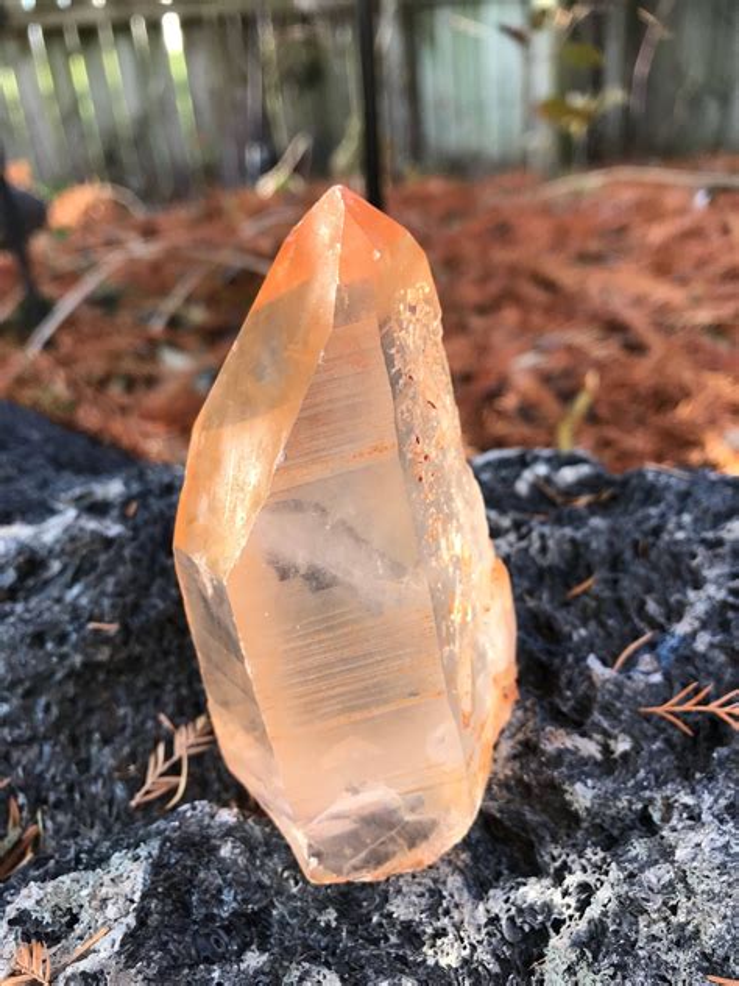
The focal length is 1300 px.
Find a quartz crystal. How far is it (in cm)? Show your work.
Location: (348, 557)
Edge pixels: (325, 197), (367, 876)
Apparent span = sqrt((367 - 325)**2 + (876 - 197)**2) = 680 px
Physical span ~ 10.9 cm
Distance from the camera = focal length * physical span / apparent span = 1300 * 10.9 / 680 = 20.8 cm
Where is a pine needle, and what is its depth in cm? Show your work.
Location: (173, 762)
Edge pixels: (137, 807), (205, 715)
Apparent span = sqrt((205 - 137)**2 + (807 - 715)**2) = 114 px
Physical span ~ 2.1 cm
Distance from the camera = focal length * physical span / apparent span = 1300 * 2.1 / 114 = 23.9 cm
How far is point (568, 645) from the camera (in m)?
0.243
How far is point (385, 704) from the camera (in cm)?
21.2
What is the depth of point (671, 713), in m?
0.224
